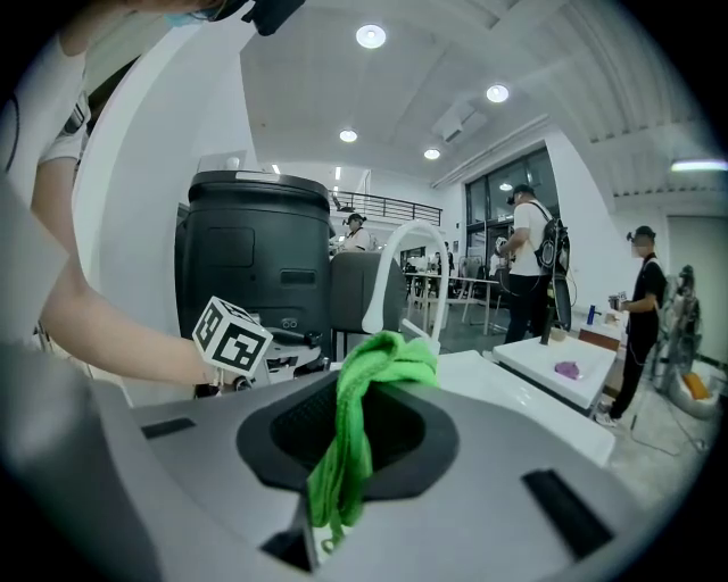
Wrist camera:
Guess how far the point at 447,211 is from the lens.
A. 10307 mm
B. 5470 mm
B
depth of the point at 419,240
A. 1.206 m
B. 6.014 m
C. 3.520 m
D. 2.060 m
B
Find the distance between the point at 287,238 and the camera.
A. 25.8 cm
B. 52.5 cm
B
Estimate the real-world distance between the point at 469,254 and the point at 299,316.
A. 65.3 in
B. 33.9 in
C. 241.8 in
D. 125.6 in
C
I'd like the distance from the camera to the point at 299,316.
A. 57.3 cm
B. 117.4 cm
A
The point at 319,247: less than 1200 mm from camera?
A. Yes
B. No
A
